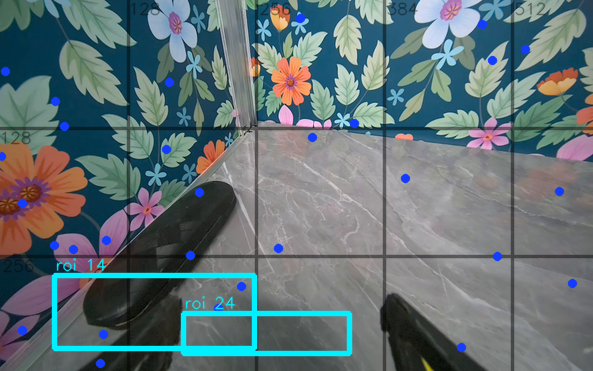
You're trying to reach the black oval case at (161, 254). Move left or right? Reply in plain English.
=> Left, no doubt.
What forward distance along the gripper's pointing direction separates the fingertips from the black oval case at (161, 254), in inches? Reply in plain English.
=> 2.8 inches more.
